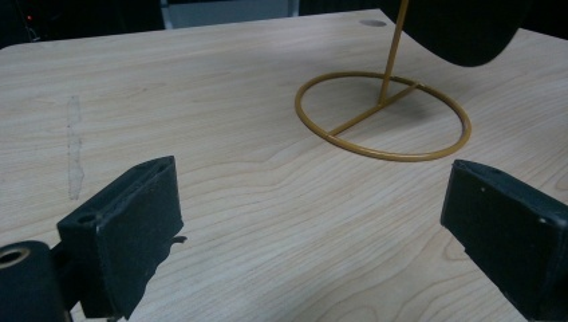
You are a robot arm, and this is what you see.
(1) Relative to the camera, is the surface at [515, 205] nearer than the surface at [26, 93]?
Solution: Yes
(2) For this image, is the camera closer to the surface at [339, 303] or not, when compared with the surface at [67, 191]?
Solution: Yes
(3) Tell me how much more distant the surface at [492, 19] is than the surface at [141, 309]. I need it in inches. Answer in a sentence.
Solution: The camera's distance to the surface at [492, 19] is greater than its distance to the surface at [141, 309] by 2.6 in.
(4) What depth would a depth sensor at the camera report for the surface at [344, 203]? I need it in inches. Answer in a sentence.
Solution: The range from the camera to the surface at [344, 203] is 7.3 in.
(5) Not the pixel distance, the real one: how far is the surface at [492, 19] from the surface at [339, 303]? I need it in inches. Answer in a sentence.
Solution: The Euclidean distance from the surface at [492, 19] to the surface at [339, 303] measures 8.2 in.
